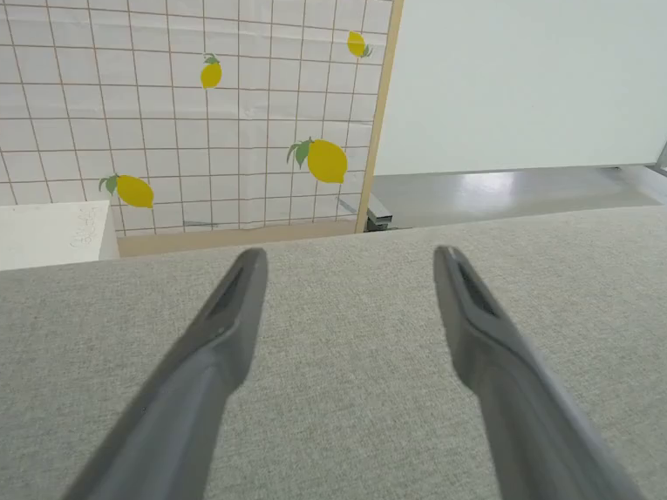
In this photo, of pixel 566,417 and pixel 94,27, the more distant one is pixel 94,27.
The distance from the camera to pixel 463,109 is 1031 millimeters.
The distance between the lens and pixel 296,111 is 718 millimeters.
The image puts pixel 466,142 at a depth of 1092 millimeters.
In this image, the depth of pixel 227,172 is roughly 741 millimeters.
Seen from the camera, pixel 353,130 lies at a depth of 773 millimeters.
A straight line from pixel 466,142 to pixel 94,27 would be 860 millimeters long.
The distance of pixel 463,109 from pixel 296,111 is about 507 millimeters.
